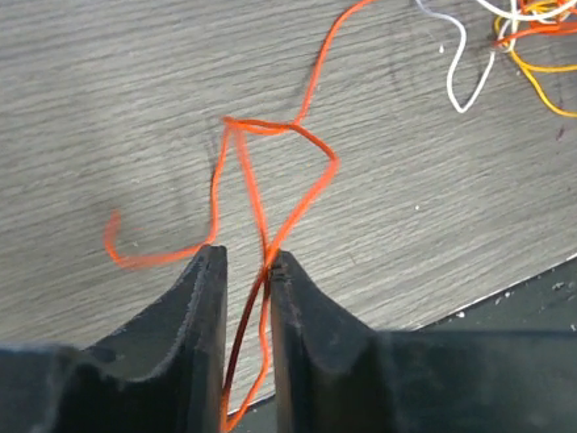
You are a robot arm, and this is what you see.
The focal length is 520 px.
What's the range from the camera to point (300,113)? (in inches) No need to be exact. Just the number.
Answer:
9
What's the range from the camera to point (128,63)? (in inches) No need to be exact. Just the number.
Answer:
8
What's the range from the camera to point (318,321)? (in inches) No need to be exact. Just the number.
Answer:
4
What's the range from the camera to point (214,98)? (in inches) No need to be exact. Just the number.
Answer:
8
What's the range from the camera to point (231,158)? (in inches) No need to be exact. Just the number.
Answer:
8
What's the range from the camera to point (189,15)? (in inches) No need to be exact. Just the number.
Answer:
8
